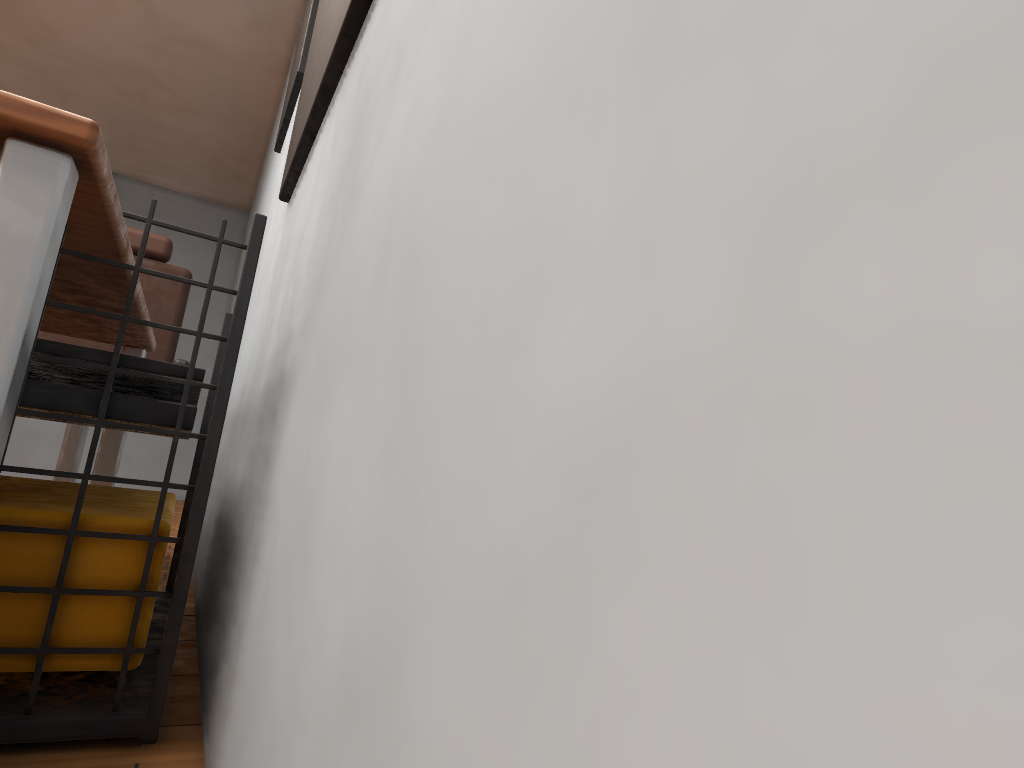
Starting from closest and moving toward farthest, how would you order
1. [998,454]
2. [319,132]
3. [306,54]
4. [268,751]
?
1. [998,454]
2. [268,751]
3. [319,132]
4. [306,54]

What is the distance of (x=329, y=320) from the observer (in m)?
0.633

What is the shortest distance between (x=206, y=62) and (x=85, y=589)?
3.821m

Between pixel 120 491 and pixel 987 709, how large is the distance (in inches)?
64.86

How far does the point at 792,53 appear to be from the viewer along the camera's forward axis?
14.1 centimetres

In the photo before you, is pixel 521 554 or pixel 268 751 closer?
pixel 521 554

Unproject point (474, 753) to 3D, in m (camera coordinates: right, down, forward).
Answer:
(-0.013, 0.124, 0.206)

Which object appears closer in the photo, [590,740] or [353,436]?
[590,740]

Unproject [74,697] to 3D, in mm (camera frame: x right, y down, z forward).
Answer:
(-631, 452, 886)

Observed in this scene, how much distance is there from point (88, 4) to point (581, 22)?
14.181 ft

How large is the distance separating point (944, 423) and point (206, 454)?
0.989 meters

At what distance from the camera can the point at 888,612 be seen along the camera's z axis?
0.099 metres

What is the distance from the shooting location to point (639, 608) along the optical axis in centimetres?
15.0

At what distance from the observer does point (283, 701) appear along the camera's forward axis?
1.564ft

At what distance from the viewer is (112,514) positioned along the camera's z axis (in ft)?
3.044

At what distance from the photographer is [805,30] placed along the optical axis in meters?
0.139

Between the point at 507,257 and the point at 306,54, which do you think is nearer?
the point at 507,257

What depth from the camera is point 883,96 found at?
4.64 inches

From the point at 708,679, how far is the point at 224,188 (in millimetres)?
6125

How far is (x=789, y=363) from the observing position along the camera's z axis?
125 mm

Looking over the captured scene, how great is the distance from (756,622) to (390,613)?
22.3 cm

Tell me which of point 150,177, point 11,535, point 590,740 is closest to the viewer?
point 590,740

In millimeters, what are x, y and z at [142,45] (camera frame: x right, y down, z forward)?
(-2179, -1996, 3618)
